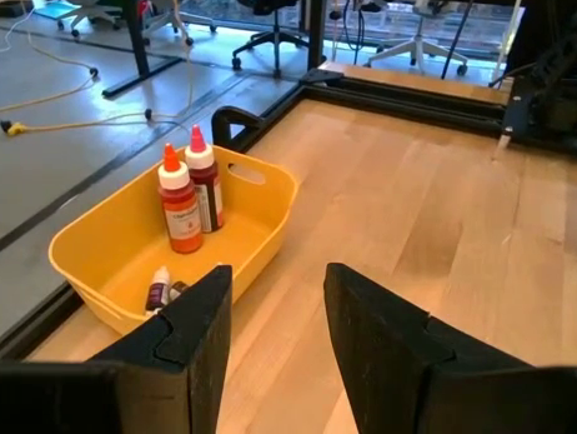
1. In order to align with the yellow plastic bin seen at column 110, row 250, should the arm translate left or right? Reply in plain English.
Aligning the TCP with the yellow plastic bin seen at column 110, row 250 requires a shift to the left.
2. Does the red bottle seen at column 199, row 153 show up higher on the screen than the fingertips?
Yes.
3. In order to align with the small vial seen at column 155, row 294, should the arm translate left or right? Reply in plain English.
Aligning the TCP with the small vial seen at column 155, row 294 requires a shift to the left.
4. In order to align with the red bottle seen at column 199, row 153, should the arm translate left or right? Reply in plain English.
Aligning the TCP with the red bottle seen at column 199, row 153 requires a shift to the left.
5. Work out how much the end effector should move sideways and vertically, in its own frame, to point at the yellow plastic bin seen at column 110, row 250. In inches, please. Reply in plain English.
The sideways and vertical offset from the gripper's axis to the yellow plastic bin seen at column 110, row 250 is 5.5 inches left and 4.4 inches down.
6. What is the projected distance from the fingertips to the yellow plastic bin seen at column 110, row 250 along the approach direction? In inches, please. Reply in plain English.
Depth-wise, along the approach, the yellow plastic bin seen at column 110, row 250 lies in front of the fingers by 10.0 inches.
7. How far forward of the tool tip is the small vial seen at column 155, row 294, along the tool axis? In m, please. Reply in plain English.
Looking down the gripper's axis, the fingertips are behind the small vial seen at column 155, row 294 by 0.221 metres.
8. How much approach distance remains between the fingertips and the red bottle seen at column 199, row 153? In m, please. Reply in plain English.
The red bottle seen at column 199, row 153 lies ahead of the gripper tips, along the gripper axis, by 0.293 metres.
